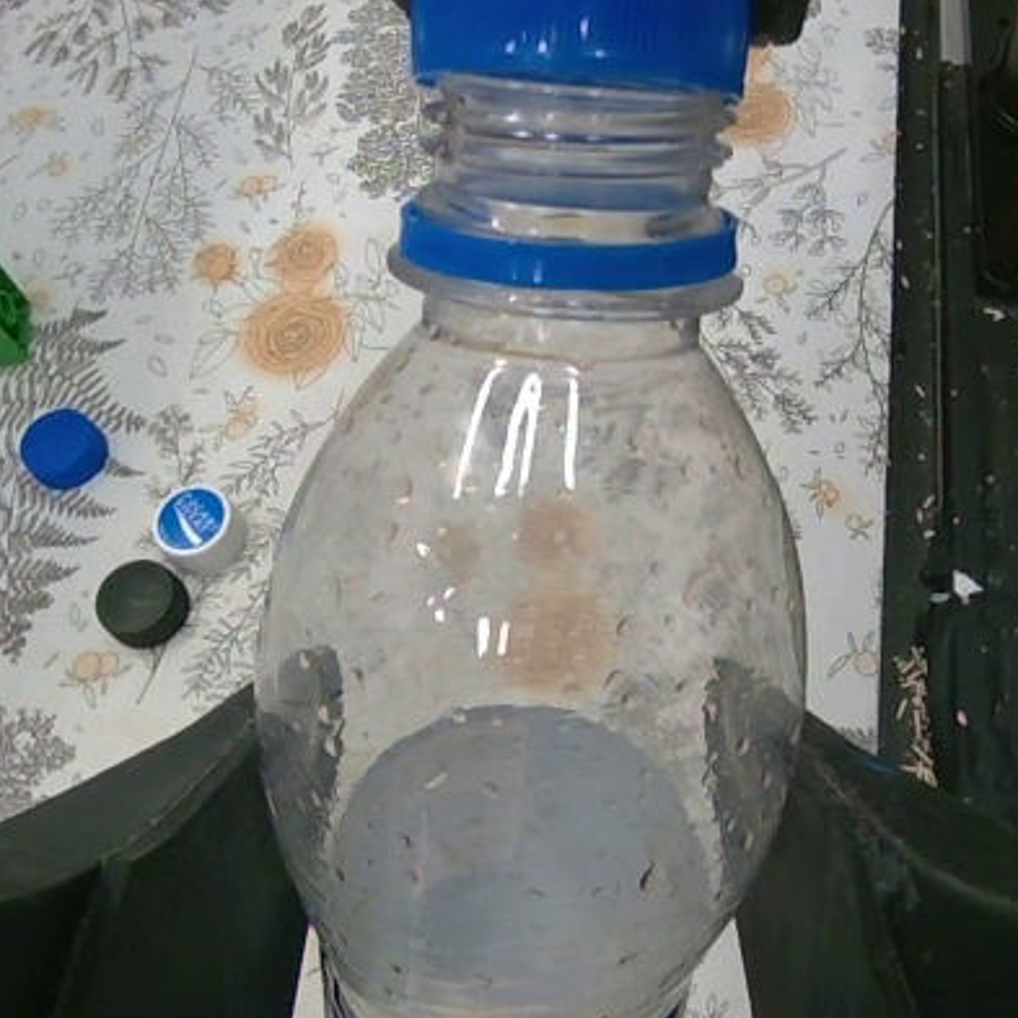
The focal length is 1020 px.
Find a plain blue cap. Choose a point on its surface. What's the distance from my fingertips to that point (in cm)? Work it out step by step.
Where the fingertips would meet: pixel (524, 681), depth ≈ 14.9 cm
Plain blue cap: pixel (63, 446), depth ≈ 38.5 cm
Forward = object depth - fingertip depth = 38.5 - 14.9 = 23.6 cm
Right of the fingertips ≈ -17.8 cm
Down from the fingertips ≈ -6.1 cm
Distance = √(forward² + right² + down²) = √(23.6² + (-17.8)² + (-6.1)²) = 30.2 cm
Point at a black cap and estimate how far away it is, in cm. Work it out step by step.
Pixel: (143, 602)
Edges: (111, 634), (171, 574)
Apparent size = √((171 - 111)² + (634 - 574)²) = 85 px
Real size ≈ 2.9 cm
Distance from the camera = focal length × real size / apparent size = 1020 × 2.9 / 85 = 34.8 cm
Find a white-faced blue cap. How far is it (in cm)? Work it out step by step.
Pixel: (200, 529)
Edges: (167, 497), (231, 562)
Apparent size = √((231 - 167)² + (562 - 497)²) = 91 px
Real size ≈ 3.3 cm
Distance from the camera = focal length × real size / apparent size = 1020 × 3.3 / 91 = 37.0 cm
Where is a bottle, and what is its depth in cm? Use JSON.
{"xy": [529, 679], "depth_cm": 8.7}
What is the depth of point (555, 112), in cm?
7.9
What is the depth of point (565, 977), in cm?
9.7
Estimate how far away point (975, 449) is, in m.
0.369
